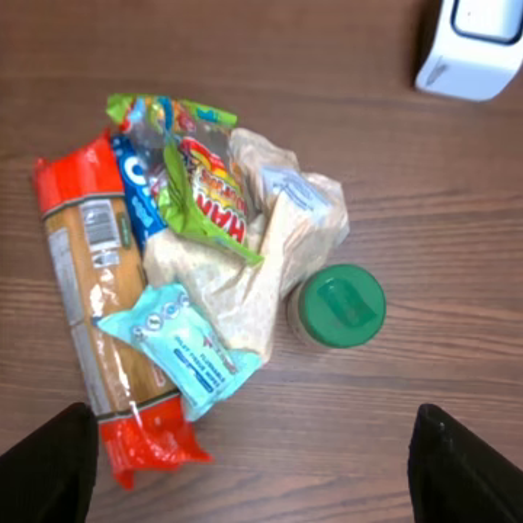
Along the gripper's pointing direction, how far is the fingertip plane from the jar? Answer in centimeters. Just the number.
24.4
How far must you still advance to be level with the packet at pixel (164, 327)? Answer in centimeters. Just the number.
23.9
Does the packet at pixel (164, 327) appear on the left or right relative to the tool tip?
left
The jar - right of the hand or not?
yes
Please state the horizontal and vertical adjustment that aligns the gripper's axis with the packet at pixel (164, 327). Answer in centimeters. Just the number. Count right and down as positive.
-6.5, 13.6
